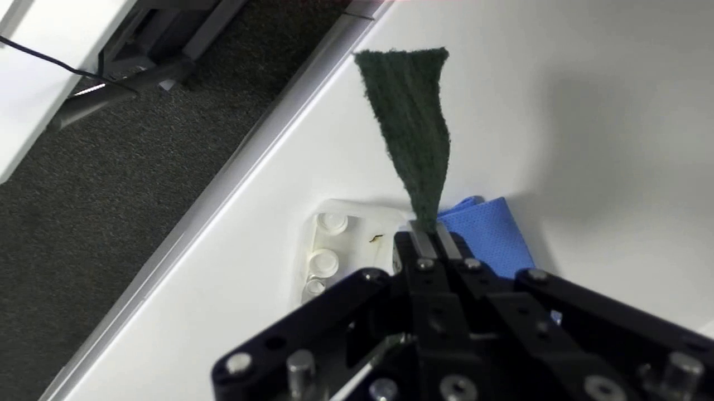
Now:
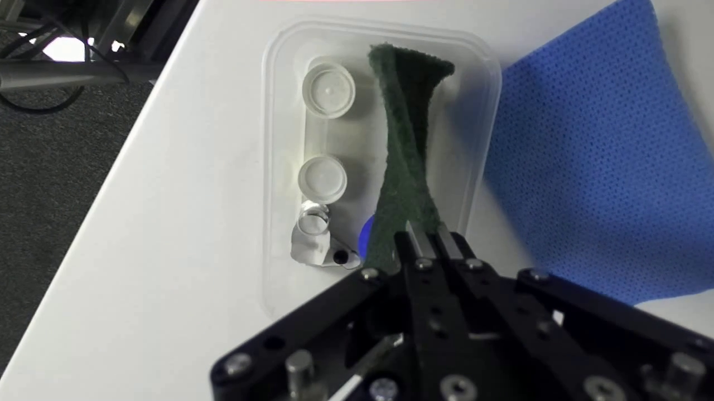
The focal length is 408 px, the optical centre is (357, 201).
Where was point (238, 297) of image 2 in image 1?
[261, 322]
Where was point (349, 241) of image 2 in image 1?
hidden
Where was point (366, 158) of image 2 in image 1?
[350, 252]
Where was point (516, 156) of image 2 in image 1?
hidden
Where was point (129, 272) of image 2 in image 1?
[193, 305]
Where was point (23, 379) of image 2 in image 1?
[111, 363]
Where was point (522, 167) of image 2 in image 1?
hidden
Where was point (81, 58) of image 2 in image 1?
[94, 65]
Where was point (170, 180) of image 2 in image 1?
[227, 257]
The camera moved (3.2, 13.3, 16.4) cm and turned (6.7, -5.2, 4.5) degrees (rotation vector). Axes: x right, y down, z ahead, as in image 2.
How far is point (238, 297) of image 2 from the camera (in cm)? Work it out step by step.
Match in image 1: (261, 322)
Lens distortion: small
With the camera's turn undone = (261, 322) rotated by (-6.7, 5.2, -4.5) degrees = (308, 380)
Disparity in y = 380 - 297 = 83 px
Pixels from centre = 380 - 201 = 179 px
Depth = (focal length * move down - pixels from centre * move ahead) / disparity = (408 * 13.3 - 179 * 16.4) / 83 = (5426.4 - 2935.6) / 83 = 2490.8 / 83 = 30.0 cm
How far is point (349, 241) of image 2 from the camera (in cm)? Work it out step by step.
Match in image 1: hidden, so can't triangulate
Depth ~ 28.8 cm
